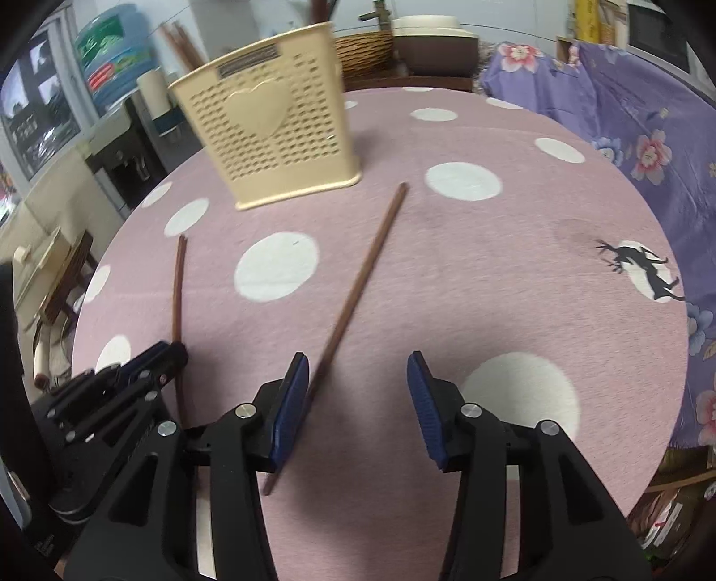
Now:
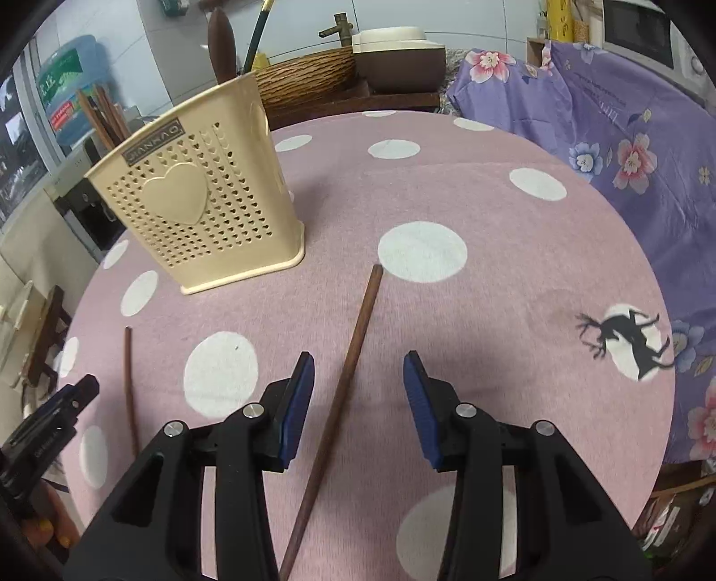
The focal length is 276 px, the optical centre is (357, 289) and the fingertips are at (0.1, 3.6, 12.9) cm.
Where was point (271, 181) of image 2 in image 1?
[342, 110]
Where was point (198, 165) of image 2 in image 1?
[285, 83]
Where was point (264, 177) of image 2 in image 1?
[339, 102]
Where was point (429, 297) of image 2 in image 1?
[471, 210]
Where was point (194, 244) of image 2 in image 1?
[264, 156]
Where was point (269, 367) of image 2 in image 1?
[329, 255]
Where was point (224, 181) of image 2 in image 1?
[306, 99]
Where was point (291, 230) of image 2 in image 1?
[352, 156]
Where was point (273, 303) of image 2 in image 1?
[332, 210]
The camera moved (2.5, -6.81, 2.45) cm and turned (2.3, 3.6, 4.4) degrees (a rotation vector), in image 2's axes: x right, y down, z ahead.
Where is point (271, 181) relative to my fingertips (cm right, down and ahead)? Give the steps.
In image 1: (342, 110)
Lens distortion: too large to triangulate
Depth by eye ≈ 17.7 cm
Right of the camera ≈ -6.1 cm
Down from the camera ≈ -7.6 cm
Offset = (right, down, depth) - fingertips = (-6.1, -7.6, 17.7) - (0.1, 3.6, 12.9) = (-6.2, -11.2, 4.8) cm
Would closing now pinch that exact spot? no
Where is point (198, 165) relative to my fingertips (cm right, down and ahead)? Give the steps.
In image 1: (285, 83)
Lens distortion: too large to triangulate
Depth by eye ≈ 14.2 cm
Right of the camera ≈ -10.2 cm
Down from the camera ≈ -8.0 cm
Offset = (right, down, depth) - fingertips = (-10.2, -8.0, 14.2) - (0.1, 3.6, 12.9) = (-10.3, -11.6, 1.3) cm
Would closing now pinch that exact spot? no
